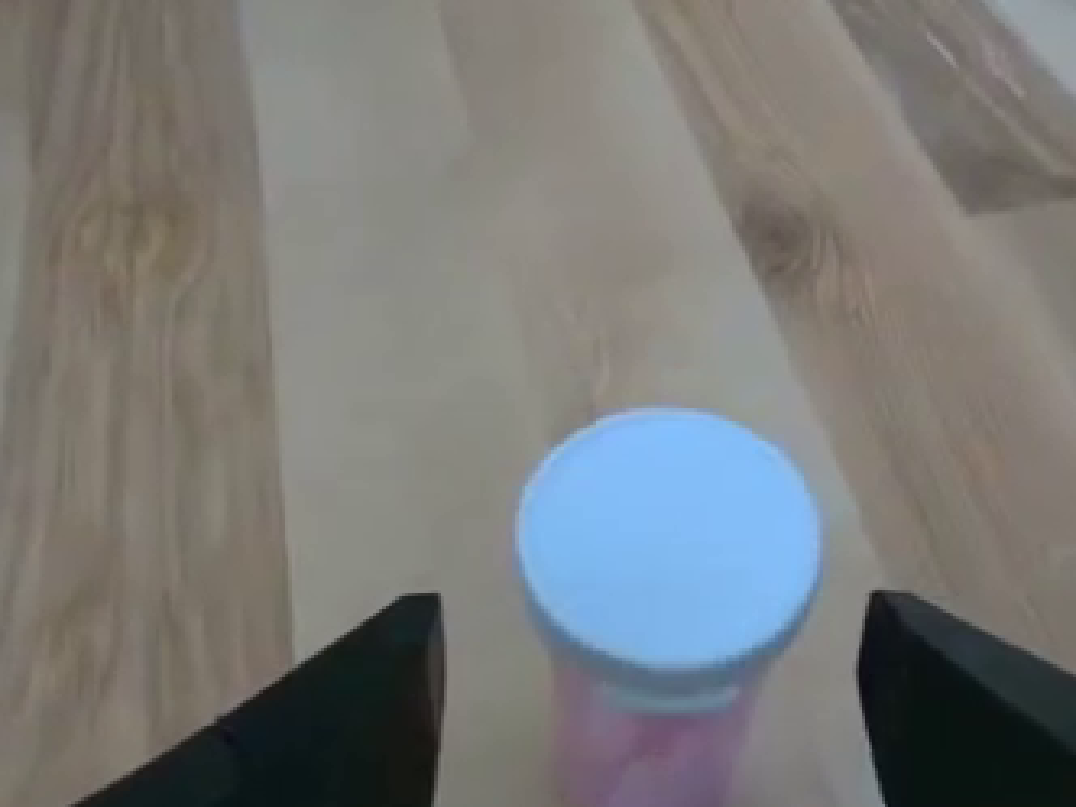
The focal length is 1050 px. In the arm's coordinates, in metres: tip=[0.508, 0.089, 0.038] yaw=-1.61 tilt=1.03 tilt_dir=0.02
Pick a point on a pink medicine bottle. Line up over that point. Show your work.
Pink medicine bottle: at (669, 513)
Going straight down, the gripper lands at: (659, 635)
Error right in the picture ~ 0.001 m
Error up in the picture ~ 0.001 m
Picture right, in the arm's axes = (cos(yaw), sin(yaw)) = (cos(-1.61), sin(-1.61)) = (-0.039, -0.999)
Picture up, in the arm's axes = (-sin(yaw), cos(yaw)) = (0.999, -0.039)
Move = error right * picture right + error up * picture up = 0.001 * (-0.039, -0.999) + 0.001 * (0.999, -0.039) = (0.001, -0.001) m
Target = tip + move = (0.508, 0.089) + (0.001, -0.001) = (0.509, 0.088) m
Distance to move = sqrt(0.001**2 + (-0.001)**2) = 0.001 m
Already lined up (within 0.02 m)? 0.001 < 0.02, so yes
